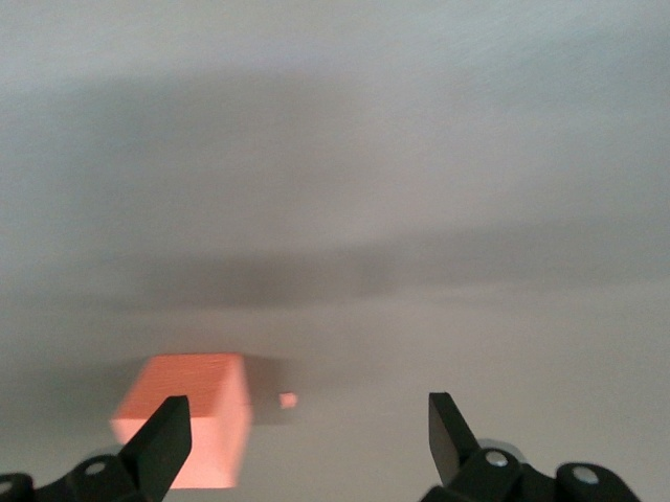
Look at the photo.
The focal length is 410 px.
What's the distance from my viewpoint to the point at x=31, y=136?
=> The point at x=31, y=136 sits 22.6 centimeters from the camera.
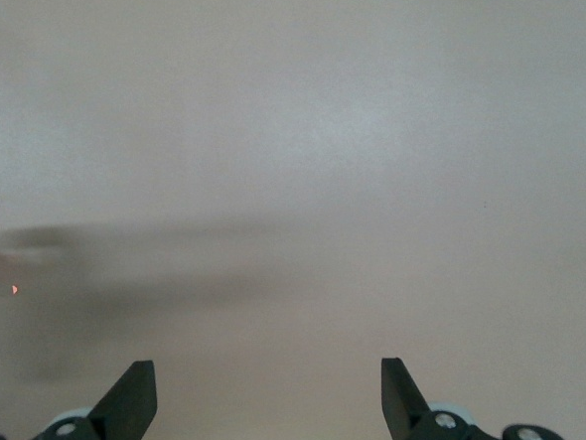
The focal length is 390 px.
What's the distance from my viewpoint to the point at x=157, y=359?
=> The point at x=157, y=359 sits 64.2 centimeters from the camera.
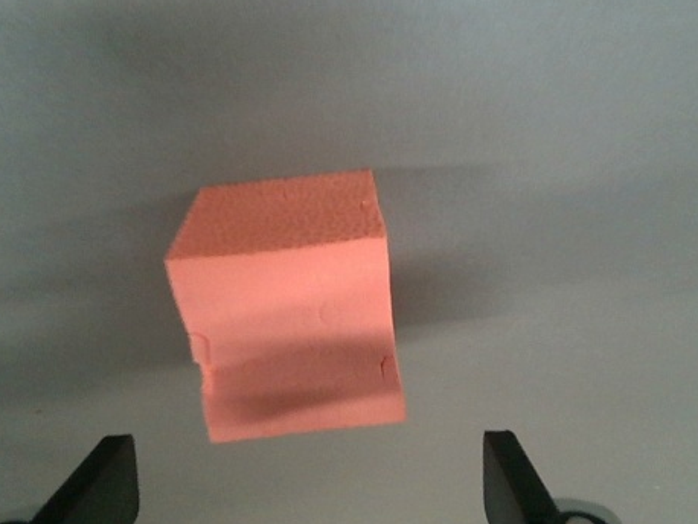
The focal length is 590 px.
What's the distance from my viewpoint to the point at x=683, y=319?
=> The point at x=683, y=319 sits 24.2 centimeters from the camera.
